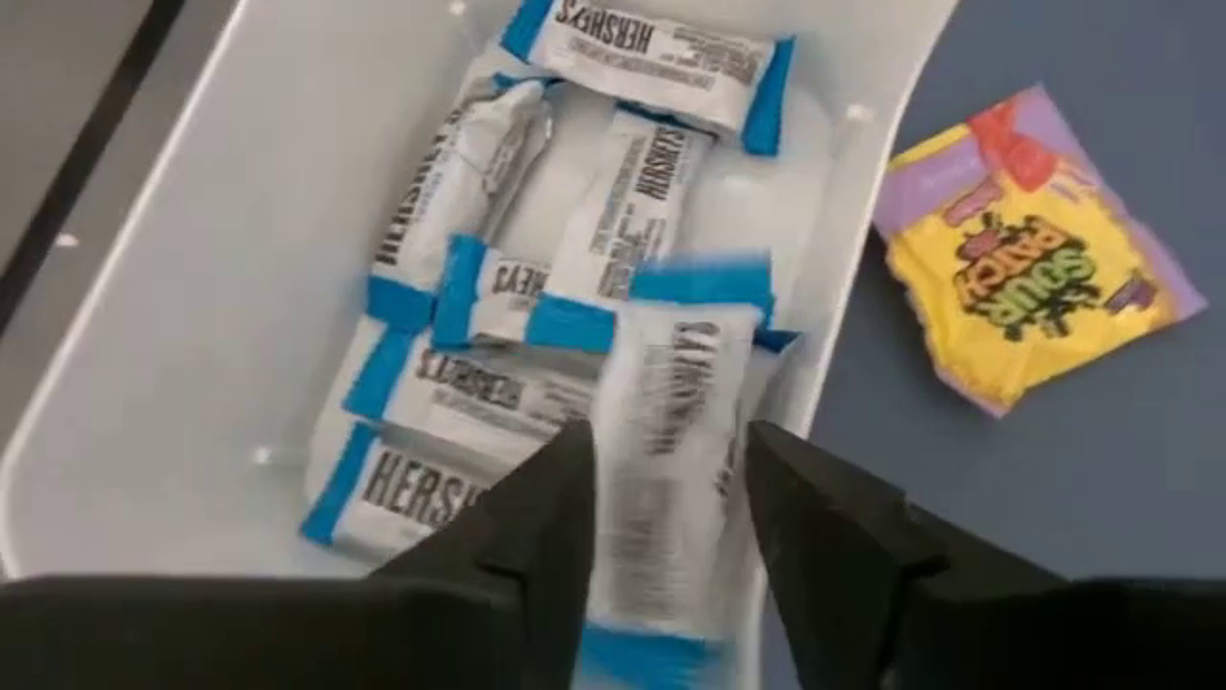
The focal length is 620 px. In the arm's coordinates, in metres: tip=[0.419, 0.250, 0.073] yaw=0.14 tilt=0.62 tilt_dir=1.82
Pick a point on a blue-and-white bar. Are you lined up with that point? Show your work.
Blue-and-white bar: at (659, 537)
Going straight down, the gripper lands at: (675, 470)
Error right in the picture ≈ -0.004 m
Error up in the picture ≈ -0.014 m
Picture right, in the arm's axes = (cos(yaw), sin(yaw)) = (cos(0.14), sin(0.14)) = (0.990, 0.140)
Picture up, in the arm's axes = (-sin(yaw), cos(yaw)) = (-0.140, 0.990)
Move = error right × picture right + error up × picture up = -0.004 × (0.990, 0.140) + (-0.014) × (-0.140, 0.990) = (-0.002, -0.014) m
Target = tip + move = (0.419, 0.250) + (-0.002, -0.014) = (0.417, 0.236) m
Distance to move = √((-0.002)² + (-0.014)²) = 0.014 m
Lined up (within 0.02 m)? 0.014 < 0.02, so yes
